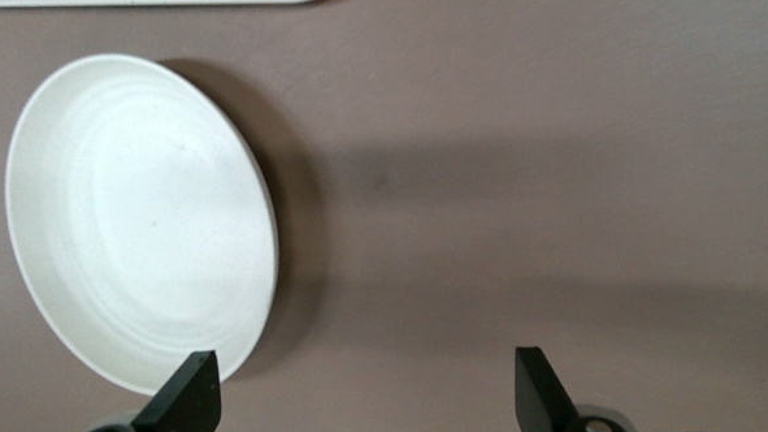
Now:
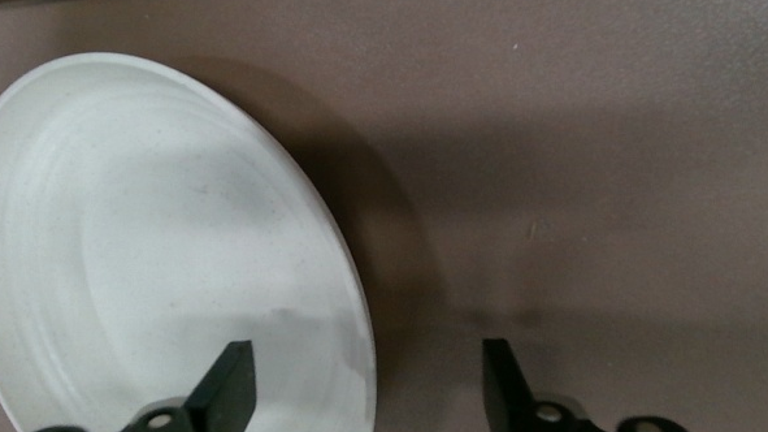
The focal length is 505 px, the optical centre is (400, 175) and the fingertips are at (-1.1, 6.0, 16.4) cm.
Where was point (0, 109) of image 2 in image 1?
[50, 83]
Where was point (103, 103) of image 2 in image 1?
[118, 85]
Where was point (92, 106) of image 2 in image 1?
[111, 86]
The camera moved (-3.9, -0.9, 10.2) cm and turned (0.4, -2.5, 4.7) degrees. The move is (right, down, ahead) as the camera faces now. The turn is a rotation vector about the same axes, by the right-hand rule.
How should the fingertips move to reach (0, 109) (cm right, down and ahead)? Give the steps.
Same point in image 1: (50, 83)
Lens distortion: small
With the camera's turn undone = (50, 83) rotated by (-0.4, 2.5, -4.7) degrees = (76, 116)
Disparity in x = 76 - 0 = 76 px
Pixels from centre = 76 - 400 = -324 px
Depth = (focal length × move right - pixels from centre × move ahead) / disparity = (505 × (-3.9) - (-324) × 10.2) / 76 = (-1969.5 - (-3304.8)) / 76 = 1335.3 / 76 = 17.6 cm
Right of the camera ≈ -14.2 cm
Down from the camera ≈ -2.3 cm
Offset = (right, down, depth) - fingertips = (-14.2, -2.3, 17.6) - (-1.1, 6.0, 16.4) = (-13.1, -8.3, 1.2) cm
Is that point where the fingertips would close? no
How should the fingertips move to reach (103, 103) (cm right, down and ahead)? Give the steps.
Same point in image 1: (118, 85)
Lens distortion: small
With the camera's turn undone = (118, 85) rotated by (-0.4, 2.5, -4.7) degrees = (140, 113)
Disparity in x = 140 - 103 = 37 px
Pixels from centre = 140 - 400 = -260 px
Depth = (focal length × move right - pixels from centre × move ahead) / disparity = (505 × (-3.9) - (-260) × 10.2) / 37 = (-1969.5 - (-2652)) / 37 = 682.5 / 37 = 18.4 cm
Right of the camera ≈ -11.0 cm
Down from the camera ≈ -2.6 cm
Offset = (right, down, depth) - fingertips = (-11.0, -2.6, 18.4) - (-1.1, 6.0, 16.4) = (-9.9, -8.6, 2.0) cm
Is that point where the fingertips would close? no
